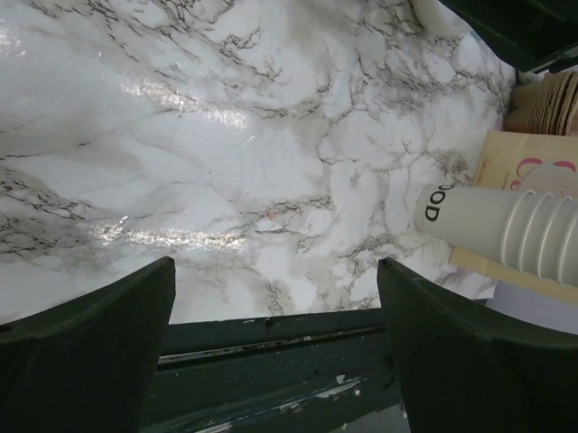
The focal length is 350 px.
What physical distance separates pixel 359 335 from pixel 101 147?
1.157 ft

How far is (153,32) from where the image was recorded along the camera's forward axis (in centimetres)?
20.1

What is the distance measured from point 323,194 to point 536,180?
1.075ft

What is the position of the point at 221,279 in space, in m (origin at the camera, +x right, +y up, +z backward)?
(-0.054, -0.045, -0.275)

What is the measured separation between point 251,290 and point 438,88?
314 millimetres

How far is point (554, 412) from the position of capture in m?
0.05

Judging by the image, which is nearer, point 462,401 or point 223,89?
point 462,401

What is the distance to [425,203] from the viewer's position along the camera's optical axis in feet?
1.40

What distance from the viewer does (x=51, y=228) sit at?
7.57 inches

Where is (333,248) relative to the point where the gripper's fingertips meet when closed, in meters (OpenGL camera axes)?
(0.049, -0.009, -0.206)

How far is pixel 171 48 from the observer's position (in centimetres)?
20.9

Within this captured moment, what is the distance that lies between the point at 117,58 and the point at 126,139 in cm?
4.4

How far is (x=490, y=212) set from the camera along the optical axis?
367 mm

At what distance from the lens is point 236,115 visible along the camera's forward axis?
9.79 inches

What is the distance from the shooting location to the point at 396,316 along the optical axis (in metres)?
0.12

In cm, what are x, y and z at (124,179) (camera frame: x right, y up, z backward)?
(-10.0, 2.5, -21.1)

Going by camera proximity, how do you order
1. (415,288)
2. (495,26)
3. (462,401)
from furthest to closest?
(495,26) > (415,288) > (462,401)

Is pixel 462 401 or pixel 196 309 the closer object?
pixel 462 401

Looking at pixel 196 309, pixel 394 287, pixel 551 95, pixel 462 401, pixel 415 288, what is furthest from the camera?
pixel 551 95

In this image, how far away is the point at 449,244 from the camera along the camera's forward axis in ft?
1.74

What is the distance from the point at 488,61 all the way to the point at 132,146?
0.48 meters

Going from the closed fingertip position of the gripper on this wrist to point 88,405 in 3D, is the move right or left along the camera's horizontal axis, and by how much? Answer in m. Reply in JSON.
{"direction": "left", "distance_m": 0.043}

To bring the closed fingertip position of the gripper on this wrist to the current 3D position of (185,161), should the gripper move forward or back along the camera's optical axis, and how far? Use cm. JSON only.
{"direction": "forward", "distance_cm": 8.4}

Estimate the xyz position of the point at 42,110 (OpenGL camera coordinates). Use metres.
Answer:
(-0.126, 0.056, -0.177)

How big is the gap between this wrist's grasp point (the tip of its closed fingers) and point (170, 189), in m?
0.12

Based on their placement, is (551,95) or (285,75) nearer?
(285,75)

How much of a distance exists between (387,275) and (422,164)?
12.87 inches
